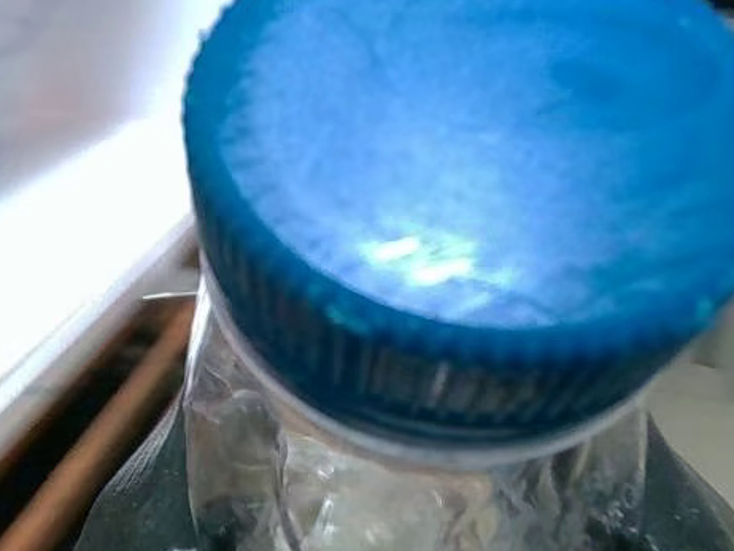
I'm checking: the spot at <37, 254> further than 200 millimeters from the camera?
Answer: Yes.
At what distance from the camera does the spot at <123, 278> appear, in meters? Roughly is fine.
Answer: 0.38 meters.
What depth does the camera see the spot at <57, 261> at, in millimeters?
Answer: 384 millimeters.
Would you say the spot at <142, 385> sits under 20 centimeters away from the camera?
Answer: No.
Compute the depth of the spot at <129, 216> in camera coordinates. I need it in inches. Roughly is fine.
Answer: 17 inches.
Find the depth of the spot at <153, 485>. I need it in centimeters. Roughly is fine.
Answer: 6 centimeters.
